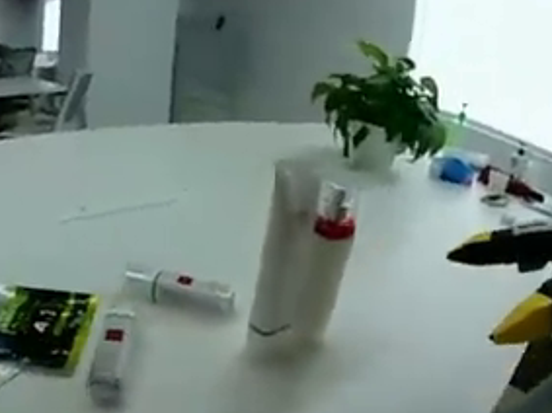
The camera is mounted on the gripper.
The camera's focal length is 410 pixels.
- camera range to the spot at (496, 32): 85.5 inches
- depth to the spot at (84, 75): 71.3 inches
- the spot at (357, 160) / the spot at (155, 160) distance: 22.8 inches
- the spot at (357, 160) camera distance: 46.6 inches
- sensor-to-spot at (258, 388) distance: 13.1 inches
- more distant of the spot at (371, 299) / the spot at (47, 71): the spot at (47, 71)
- distance from the spot at (47, 71) to the spot at (84, 75): 123.5 inches
